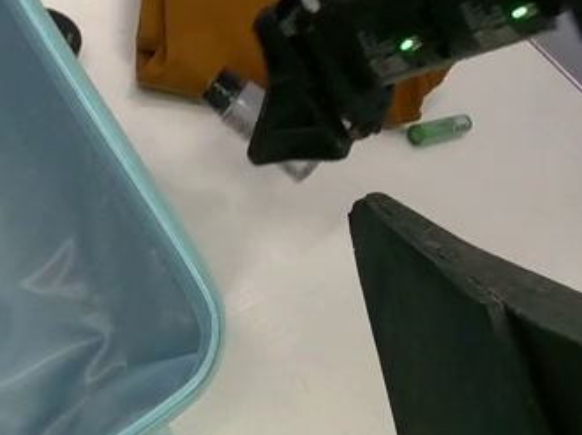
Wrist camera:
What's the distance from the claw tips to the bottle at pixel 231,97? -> 31.3 centimetres.
